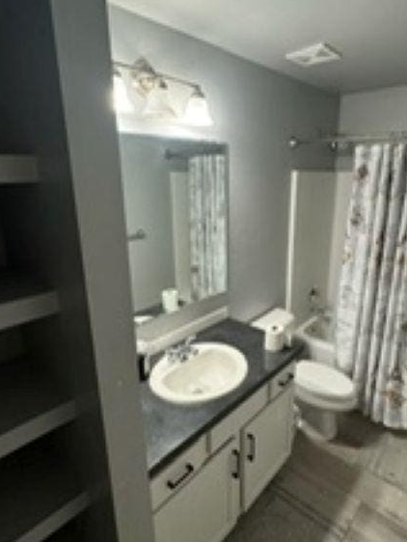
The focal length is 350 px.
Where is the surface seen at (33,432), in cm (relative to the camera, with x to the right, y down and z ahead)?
(-40, 38, 84)

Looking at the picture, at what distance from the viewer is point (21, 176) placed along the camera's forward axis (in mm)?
738

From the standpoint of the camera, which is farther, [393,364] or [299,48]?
[393,364]

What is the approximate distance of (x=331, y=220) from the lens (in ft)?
9.39

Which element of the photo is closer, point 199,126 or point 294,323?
point 199,126

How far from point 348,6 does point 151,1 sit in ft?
2.52

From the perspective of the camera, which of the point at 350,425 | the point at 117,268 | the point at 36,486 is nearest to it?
the point at 117,268

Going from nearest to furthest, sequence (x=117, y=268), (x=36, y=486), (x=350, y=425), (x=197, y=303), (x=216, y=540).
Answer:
(x=117, y=268) < (x=36, y=486) < (x=216, y=540) < (x=197, y=303) < (x=350, y=425)

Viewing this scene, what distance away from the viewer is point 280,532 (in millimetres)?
1660

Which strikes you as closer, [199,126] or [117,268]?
[117,268]

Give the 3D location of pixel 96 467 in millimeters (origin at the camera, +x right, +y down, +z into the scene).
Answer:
(-276, 513, 926)

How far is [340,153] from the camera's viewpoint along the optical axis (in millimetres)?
2772

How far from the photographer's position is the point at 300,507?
5.83 ft

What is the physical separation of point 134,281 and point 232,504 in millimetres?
1107

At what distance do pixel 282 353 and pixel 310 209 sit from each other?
1.33 metres

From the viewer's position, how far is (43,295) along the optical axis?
801 millimetres

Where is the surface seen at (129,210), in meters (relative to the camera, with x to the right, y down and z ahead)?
(-0.33, -0.27, 1.56)

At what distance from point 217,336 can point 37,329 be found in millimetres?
1076

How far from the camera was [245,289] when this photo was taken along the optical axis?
88.4 inches

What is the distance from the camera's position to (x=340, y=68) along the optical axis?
6.74 ft

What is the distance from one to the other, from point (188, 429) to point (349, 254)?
162cm

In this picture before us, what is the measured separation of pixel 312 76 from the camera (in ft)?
7.32

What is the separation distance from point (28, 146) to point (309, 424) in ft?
7.50
